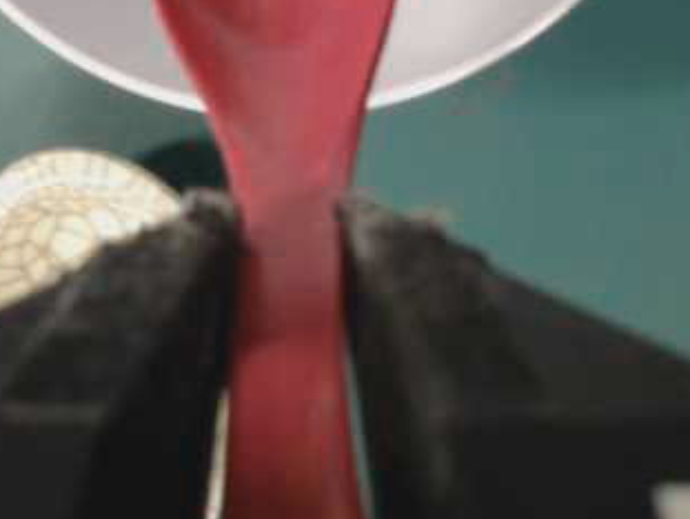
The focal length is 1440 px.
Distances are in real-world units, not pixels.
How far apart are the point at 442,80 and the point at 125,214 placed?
0.090 meters

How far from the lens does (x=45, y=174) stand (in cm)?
29.8

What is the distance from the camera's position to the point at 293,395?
0.149 meters

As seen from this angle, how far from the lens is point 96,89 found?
32.2 centimetres

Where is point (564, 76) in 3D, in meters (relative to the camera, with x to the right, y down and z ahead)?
(0.045, -0.038, 0.298)

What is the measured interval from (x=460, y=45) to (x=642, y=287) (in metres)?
0.085

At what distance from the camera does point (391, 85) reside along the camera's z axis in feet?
0.797

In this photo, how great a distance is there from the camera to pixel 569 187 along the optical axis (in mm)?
303

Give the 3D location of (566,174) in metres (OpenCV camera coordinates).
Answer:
(0.046, -0.018, 0.303)

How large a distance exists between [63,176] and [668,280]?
128 millimetres

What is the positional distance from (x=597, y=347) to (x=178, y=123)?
226 mm

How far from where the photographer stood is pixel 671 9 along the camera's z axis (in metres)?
0.290

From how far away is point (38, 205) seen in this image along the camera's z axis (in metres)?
0.303

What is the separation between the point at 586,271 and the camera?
30.6cm

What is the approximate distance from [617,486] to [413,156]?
9.07 inches

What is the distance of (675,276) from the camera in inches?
11.89

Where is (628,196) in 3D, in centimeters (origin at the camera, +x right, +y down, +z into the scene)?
(5.9, -1.3, 30.0)
